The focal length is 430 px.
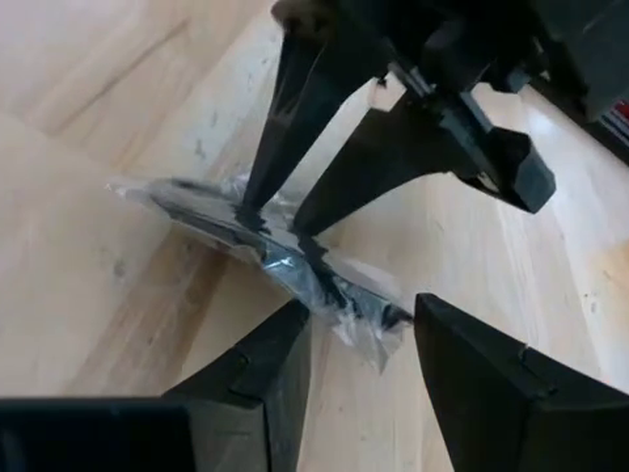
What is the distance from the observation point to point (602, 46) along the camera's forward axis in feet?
0.356

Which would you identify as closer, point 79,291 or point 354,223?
point 79,291

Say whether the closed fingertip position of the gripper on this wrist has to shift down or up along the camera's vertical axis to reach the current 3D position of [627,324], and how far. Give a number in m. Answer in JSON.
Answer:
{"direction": "down", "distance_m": 0.047}

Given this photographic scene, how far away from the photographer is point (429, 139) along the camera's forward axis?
0.578 ft

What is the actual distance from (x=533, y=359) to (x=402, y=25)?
12.7 centimetres

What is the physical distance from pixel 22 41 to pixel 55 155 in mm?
56

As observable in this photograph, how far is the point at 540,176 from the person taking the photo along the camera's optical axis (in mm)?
191

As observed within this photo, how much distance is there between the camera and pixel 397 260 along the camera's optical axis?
0.691 ft

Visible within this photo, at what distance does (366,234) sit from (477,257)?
0.278 ft

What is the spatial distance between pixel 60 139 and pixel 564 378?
0.162 meters

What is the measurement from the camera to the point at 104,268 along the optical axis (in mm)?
132

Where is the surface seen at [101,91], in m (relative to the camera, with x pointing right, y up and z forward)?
(-0.085, 0.058, 0.170)

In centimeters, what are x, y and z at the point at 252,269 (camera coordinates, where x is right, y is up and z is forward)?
(-2.3, -1.3, 16.0)

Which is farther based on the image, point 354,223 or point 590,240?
point 590,240

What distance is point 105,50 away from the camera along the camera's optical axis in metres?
0.183

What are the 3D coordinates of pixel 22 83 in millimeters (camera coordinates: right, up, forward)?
(-105, 55, 153)

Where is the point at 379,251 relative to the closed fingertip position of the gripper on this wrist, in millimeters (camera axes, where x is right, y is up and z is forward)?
(19, 12, 98)

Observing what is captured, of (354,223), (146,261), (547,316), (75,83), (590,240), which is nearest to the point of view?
(146,261)

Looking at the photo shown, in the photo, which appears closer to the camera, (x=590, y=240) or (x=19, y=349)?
(x=19, y=349)

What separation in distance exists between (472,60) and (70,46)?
0.158 metres

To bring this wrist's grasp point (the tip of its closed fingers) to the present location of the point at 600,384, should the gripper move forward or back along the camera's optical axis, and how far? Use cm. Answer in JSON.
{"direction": "back", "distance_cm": 4.8}

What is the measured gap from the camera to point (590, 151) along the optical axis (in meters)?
0.543

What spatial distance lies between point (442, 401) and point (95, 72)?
17.6 cm

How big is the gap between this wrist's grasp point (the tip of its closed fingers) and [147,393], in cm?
6.5

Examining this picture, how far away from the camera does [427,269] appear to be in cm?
21.9

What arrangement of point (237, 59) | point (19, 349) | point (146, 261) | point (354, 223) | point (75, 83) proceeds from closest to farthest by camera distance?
point (19, 349)
point (146, 261)
point (75, 83)
point (354, 223)
point (237, 59)

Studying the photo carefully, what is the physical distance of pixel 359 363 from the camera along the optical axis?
16.3cm
